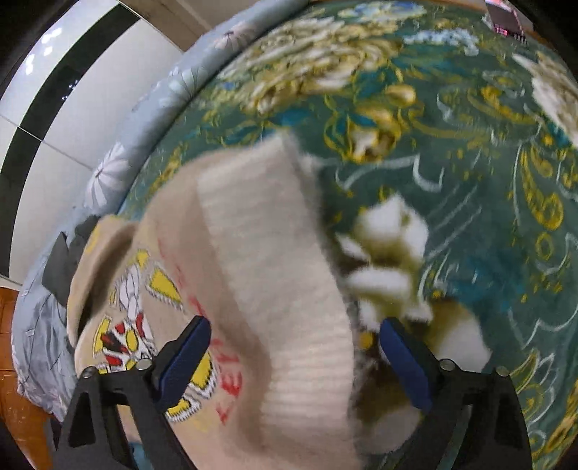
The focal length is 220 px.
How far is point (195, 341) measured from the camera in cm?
8.9

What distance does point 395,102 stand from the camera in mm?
138

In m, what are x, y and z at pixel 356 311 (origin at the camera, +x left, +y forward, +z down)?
(-0.035, 0.115, 0.033)

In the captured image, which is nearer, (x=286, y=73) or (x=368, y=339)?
(x=368, y=339)

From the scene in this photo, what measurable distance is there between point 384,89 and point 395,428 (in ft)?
0.83

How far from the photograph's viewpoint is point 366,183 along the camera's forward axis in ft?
0.44

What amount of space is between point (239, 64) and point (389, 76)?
333 millimetres

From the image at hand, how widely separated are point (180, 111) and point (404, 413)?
22.70 inches

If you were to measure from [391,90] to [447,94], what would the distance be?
5.3 cm

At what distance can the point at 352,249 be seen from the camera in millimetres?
126

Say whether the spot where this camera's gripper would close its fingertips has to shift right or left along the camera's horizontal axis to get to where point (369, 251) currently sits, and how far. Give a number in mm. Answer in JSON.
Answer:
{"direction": "right", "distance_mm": 43}

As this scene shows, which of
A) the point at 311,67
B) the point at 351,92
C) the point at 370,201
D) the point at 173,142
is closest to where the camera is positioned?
the point at 370,201

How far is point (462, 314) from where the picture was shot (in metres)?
0.09

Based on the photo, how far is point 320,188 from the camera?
14.9 centimetres

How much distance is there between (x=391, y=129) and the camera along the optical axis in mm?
134

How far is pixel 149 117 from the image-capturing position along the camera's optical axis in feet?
1.11

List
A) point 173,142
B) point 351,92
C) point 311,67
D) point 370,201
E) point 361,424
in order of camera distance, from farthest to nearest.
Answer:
point 173,142 > point 311,67 > point 351,92 > point 370,201 > point 361,424

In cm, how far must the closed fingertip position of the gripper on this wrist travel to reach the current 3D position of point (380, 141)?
13.2

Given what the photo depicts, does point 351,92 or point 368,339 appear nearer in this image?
point 368,339

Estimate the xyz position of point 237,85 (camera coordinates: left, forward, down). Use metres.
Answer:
(0.087, 0.276, -0.270)

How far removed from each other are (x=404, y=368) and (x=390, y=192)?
3.92 inches

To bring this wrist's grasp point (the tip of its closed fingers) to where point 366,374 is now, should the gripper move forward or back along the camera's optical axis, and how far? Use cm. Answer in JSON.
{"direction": "back", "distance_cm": 2.7}

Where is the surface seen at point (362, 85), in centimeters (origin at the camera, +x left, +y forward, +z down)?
(-6.7, 15.9, -15.8)

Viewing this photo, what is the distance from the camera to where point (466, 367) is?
3.01 inches

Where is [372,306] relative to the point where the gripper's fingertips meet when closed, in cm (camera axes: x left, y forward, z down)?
(-4.3, -1.7, -0.7)

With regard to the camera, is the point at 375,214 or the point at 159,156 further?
the point at 159,156

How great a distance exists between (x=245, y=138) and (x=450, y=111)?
19.9cm
